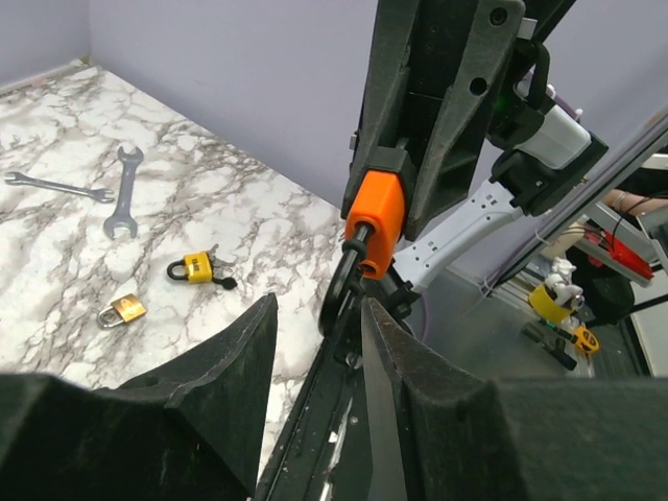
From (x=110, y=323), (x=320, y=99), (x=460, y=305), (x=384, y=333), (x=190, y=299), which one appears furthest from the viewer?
(x=460, y=305)

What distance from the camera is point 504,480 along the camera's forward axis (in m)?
0.032

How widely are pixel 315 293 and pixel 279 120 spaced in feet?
1.299

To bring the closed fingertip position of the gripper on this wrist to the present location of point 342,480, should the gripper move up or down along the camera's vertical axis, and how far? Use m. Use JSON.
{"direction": "down", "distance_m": 0.284}

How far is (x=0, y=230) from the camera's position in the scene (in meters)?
0.570

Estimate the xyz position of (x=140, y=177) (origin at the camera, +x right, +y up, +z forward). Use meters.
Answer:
(-0.357, 0.141, 0.738)

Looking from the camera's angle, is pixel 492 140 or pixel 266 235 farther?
pixel 266 235

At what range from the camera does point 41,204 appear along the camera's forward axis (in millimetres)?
621

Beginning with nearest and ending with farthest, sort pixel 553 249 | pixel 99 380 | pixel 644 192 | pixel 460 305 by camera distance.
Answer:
pixel 99 380
pixel 460 305
pixel 553 249
pixel 644 192

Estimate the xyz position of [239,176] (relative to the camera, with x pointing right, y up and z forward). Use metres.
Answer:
(-0.202, 0.164, 0.850)

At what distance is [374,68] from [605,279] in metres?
1.715

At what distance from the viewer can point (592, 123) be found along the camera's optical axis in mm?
699

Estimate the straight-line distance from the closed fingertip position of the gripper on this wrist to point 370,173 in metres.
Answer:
0.070

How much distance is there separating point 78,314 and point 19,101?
1.523 feet

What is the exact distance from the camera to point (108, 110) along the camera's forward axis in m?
0.813

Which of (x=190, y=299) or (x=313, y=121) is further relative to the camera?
(x=313, y=121)

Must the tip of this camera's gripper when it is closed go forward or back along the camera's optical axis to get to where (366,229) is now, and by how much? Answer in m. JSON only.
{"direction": "forward", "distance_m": 0.022}

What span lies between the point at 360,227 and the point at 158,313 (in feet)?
1.658

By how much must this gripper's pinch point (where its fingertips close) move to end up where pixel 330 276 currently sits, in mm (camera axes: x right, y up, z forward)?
(-6, -20, 631)

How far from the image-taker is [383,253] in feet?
0.593

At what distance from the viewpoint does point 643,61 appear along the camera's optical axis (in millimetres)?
627

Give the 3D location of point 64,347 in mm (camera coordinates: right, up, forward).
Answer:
(-343, -115, 510)

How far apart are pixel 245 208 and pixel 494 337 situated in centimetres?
58.0

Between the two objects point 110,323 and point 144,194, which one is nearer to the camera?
point 110,323

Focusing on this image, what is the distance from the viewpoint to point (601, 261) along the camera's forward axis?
1316mm

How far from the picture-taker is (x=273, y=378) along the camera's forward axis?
0.601 meters

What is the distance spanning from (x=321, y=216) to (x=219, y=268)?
0.275m
